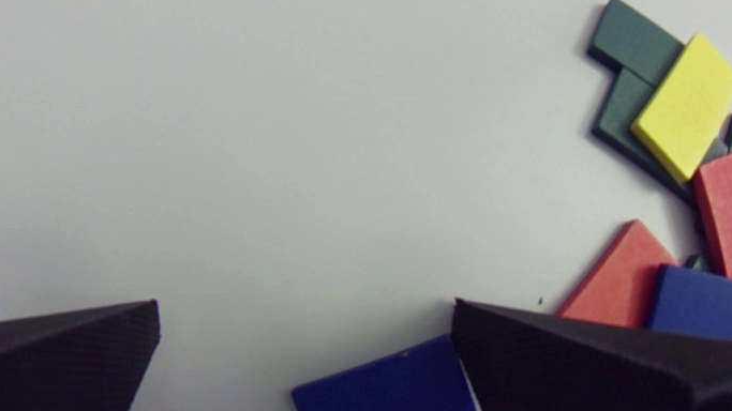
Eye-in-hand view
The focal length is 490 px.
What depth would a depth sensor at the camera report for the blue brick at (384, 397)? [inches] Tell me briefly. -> Its depth is about 4.4 inches.
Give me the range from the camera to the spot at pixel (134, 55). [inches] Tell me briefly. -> Around 5.4 inches.
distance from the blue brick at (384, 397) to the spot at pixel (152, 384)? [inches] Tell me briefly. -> That's roughly 2.6 inches.
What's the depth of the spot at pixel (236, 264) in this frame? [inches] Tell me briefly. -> Maybe 4.9 inches.
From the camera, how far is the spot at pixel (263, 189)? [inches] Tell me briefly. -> Approximately 5.0 inches.
